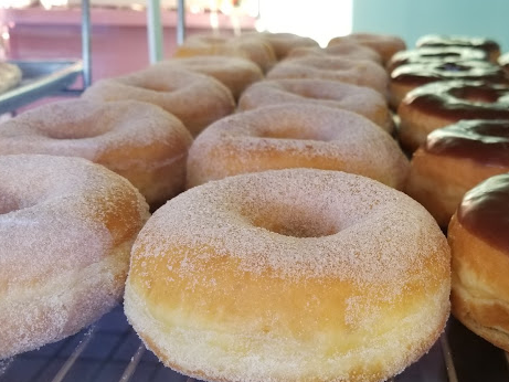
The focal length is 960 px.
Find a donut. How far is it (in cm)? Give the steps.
Position in the image: (290, 282)
Endpoints: (127, 284), (447, 279)
Apparent span = √((447 - 127)² + (284 - 279)²) = 320 px
True span ≈ 9.9 cm
Depth = focal length × true span / apparent span = 960 × 9.9 / 320 = 29.7 cm
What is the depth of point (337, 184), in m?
0.346
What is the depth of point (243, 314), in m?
0.286
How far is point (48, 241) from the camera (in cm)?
30.8
